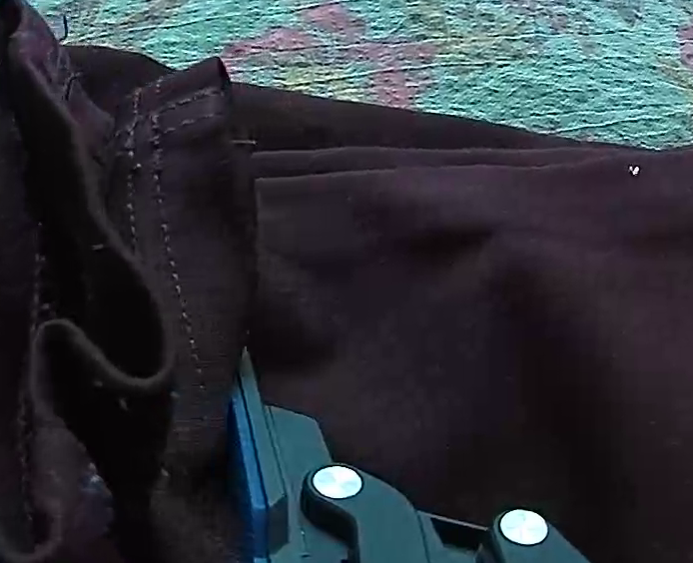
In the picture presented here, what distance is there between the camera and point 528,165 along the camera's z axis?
174 mm

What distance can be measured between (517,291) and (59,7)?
6.93 inches

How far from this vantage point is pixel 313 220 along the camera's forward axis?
0.15m

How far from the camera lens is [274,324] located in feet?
0.48

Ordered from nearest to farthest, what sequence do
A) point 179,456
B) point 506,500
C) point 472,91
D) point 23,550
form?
1. point 23,550
2. point 179,456
3. point 506,500
4. point 472,91

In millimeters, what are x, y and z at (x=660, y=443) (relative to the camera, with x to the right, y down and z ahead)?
(86, 44, 144)

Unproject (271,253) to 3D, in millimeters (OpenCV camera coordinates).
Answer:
(-19, -7, 150)

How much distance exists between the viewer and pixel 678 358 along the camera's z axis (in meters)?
0.15

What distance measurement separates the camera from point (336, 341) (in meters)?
0.15

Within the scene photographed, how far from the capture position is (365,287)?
15.4 centimetres

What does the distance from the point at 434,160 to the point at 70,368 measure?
0.12 metres

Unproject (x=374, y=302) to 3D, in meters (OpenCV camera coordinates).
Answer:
(0.007, 0.005, 0.153)

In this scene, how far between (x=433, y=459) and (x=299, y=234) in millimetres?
65

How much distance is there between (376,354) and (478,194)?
0.169 ft

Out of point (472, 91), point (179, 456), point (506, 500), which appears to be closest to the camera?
point (179, 456)

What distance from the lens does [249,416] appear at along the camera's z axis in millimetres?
99

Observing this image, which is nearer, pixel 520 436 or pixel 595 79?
pixel 520 436

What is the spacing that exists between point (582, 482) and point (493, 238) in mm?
68

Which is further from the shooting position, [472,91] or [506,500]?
[472,91]

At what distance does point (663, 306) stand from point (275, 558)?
0.442 feet

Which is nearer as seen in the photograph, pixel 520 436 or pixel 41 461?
pixel 41 461

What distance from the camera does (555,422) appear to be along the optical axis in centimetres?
14.8

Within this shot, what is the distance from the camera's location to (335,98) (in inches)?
7.35
